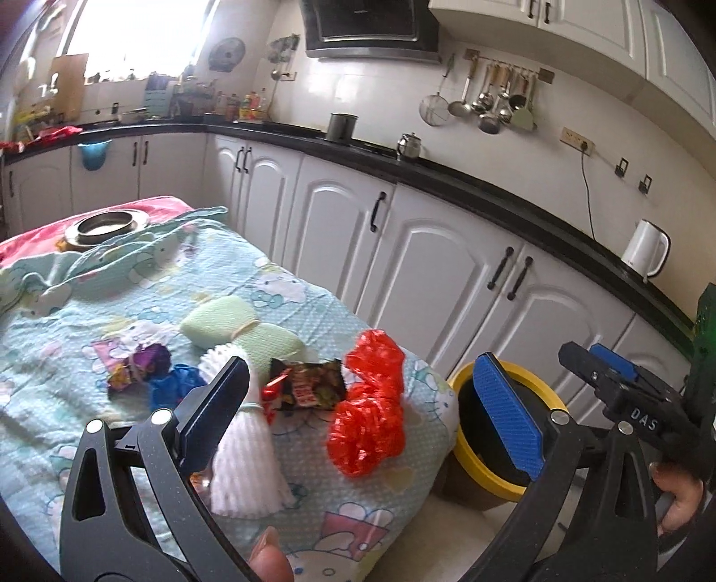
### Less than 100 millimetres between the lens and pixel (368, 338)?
No.

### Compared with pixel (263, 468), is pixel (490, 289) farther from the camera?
Yes.

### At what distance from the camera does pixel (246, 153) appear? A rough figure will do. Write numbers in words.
One thousand one hundred millimetres.

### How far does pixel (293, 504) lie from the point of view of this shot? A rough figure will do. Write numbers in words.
One hundred forty-nine millimetres.

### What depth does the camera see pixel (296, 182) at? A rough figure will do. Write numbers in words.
Nine hundred seventy-four millimetres.

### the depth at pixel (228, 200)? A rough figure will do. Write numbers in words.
One thousand two hundred seventy-seven millimetres.

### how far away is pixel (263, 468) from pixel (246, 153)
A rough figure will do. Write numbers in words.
One thousand two hundred ninety millimetres.

